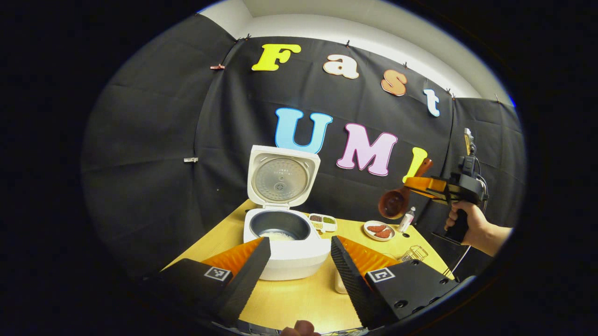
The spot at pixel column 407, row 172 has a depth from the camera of 82.7 cm.
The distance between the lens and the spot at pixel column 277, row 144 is 84.4 cm.
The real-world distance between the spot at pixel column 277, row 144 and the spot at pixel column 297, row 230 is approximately 55.0 cm.
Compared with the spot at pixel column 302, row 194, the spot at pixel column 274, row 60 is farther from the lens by 13.7 cm.
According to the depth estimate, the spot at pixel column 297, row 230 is 52.6 cm from the camera.
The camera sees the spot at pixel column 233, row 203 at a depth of 93.8 cm.
